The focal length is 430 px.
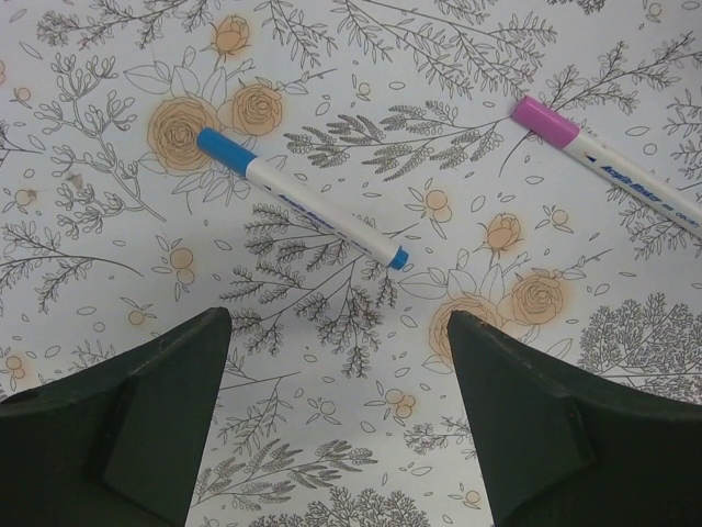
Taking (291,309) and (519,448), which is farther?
(291,309)

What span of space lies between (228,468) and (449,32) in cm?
26.1

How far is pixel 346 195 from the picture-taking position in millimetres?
224

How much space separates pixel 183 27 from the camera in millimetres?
220

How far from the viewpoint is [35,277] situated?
23.7cm

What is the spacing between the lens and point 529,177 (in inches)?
8.62

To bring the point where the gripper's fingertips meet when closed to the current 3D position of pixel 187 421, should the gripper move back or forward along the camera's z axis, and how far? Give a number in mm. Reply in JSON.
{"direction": "back", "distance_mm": 38}

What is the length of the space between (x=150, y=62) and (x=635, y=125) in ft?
0.822

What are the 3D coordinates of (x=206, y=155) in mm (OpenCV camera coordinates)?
(-71, -59, 226)

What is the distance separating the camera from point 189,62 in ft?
0.728

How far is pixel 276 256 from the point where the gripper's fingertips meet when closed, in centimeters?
9.0

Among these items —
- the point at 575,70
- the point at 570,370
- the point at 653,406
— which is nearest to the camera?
the point at 653,406

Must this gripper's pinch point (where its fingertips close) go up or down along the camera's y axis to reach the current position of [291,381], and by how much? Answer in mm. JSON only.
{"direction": "down", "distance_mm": 44}

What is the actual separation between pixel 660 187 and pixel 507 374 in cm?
17.0

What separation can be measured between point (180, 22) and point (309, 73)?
0.238 feet

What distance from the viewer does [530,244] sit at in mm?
222

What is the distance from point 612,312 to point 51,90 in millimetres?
320

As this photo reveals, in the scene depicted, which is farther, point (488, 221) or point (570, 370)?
point (488, 221)

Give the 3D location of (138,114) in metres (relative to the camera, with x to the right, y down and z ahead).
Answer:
(-0.108, -0.081, 0.226)

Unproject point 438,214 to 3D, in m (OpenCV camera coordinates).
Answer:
(0.050, -0.027, 0.223)

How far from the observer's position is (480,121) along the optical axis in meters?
0.217

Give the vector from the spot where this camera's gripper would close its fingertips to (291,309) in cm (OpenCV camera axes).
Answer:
(-2.6, 0.4, 8.2)

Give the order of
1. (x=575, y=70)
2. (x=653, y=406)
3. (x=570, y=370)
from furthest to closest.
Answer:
(x=575, y=70) > (x=570, y=370) > (x=653, y=406)

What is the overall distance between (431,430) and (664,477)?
0.624 ft

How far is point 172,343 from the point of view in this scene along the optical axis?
0.355 ft

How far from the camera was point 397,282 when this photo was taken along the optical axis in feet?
0.746
